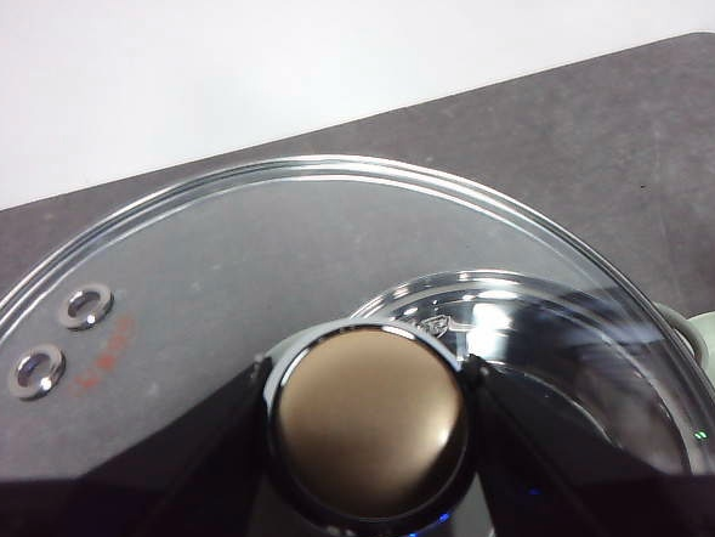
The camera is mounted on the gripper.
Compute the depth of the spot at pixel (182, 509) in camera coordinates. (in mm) It's about 81mm away.
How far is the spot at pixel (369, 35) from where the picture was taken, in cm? About 73.0cm from the camera.
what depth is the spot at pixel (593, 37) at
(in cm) About 86.3cm from the camera.
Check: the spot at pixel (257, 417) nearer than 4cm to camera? no
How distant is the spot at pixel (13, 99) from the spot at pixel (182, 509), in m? Close to 0.696m.
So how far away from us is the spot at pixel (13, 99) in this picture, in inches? 24.8in, roughly.
